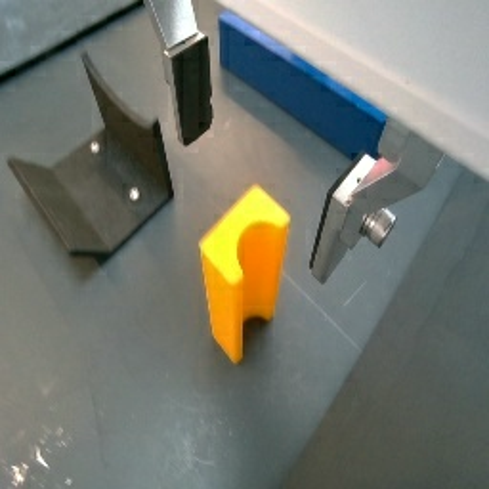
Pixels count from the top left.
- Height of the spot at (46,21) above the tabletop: 0.027 m
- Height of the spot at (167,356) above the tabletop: 0.000 m
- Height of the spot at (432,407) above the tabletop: 0.055 m
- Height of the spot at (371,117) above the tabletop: 0.047 m
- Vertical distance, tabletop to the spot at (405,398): 0.043 m
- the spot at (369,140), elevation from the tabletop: 0.029 m
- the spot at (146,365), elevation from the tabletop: 0.000 m
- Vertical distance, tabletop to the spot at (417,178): 0.173 m
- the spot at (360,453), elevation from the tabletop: 0.036 m
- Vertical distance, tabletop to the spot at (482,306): 0.056 m
